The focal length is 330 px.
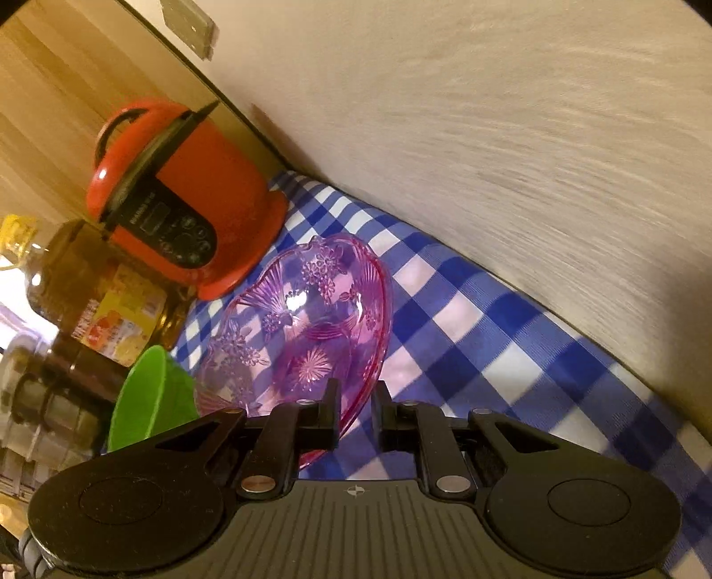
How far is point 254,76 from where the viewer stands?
266 millimetres

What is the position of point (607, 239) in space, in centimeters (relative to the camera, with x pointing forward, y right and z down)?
(9.6, 9.4, -2.6)

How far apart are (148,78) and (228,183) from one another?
308mm

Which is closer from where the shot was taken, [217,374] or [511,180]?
[511,180]

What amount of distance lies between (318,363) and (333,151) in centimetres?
21.4

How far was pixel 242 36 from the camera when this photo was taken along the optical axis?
190mm

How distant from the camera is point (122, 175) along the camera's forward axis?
29.6cm

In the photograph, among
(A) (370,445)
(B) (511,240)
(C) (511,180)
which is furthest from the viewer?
(A) (370,445)

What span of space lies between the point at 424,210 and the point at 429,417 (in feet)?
0.639

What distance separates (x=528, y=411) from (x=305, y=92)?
0.271 m

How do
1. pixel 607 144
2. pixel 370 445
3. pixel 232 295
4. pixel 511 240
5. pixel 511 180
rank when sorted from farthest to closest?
pixel 232 295 > pixel 370 445 > pixel 511 240 > pixel 511 180 > pixel 607 144

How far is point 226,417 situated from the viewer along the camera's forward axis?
3.31 inches

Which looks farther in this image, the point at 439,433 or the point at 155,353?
the point at 155,353

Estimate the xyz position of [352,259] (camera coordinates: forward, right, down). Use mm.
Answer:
(199, -2, -29)

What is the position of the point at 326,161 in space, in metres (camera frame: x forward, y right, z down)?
(0.356, -0.033, -0.169)

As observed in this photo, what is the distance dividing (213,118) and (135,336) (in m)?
0.392

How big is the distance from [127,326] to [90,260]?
11.6cm

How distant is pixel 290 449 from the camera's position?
7.0 cm

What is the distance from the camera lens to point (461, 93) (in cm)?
10.2

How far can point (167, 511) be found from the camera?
0.142 ft

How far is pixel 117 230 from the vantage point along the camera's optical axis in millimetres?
326

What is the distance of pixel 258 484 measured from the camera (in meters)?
0.056

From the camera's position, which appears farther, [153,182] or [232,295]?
[232,295]
